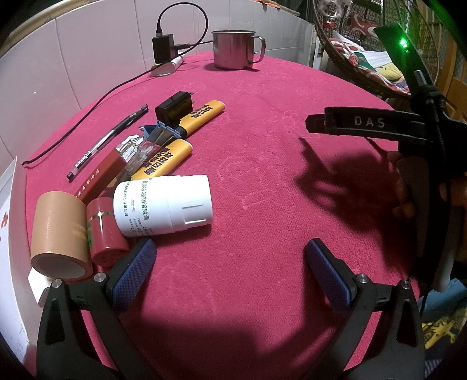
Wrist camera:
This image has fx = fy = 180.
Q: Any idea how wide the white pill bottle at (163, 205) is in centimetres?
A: 3.4
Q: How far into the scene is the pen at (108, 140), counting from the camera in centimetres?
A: 17.7
